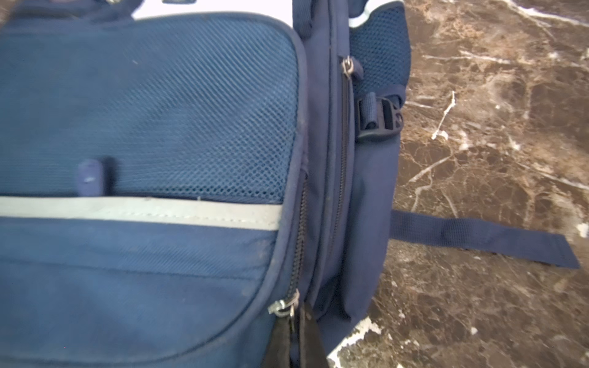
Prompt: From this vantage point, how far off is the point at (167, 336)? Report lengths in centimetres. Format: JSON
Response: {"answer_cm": 7.6}

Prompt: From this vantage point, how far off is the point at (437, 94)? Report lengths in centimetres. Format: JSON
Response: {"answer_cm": 20.9}

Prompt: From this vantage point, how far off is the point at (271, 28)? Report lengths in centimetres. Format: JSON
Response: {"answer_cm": 10.2}

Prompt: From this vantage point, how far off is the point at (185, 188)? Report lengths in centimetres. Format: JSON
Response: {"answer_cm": 8.5}

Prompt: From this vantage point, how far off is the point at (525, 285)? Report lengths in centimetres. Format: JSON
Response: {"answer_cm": 16.1}

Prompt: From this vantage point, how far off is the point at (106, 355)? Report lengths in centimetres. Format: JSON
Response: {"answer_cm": 7.7}

